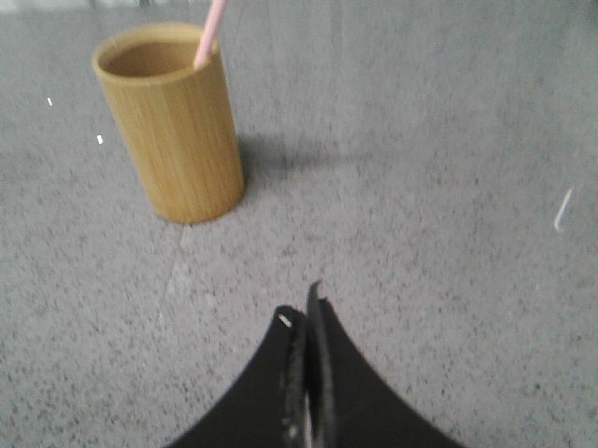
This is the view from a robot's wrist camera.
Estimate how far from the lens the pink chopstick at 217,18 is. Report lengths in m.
The depth is 0.274 m.

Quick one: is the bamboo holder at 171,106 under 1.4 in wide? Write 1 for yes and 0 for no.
0

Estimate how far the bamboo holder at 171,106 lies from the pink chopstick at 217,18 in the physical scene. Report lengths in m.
Roughly 0.060 m.

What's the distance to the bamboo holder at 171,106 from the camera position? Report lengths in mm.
I'd say 289 mm.

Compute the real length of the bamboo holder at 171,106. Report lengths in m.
Looks like 0.147 m.

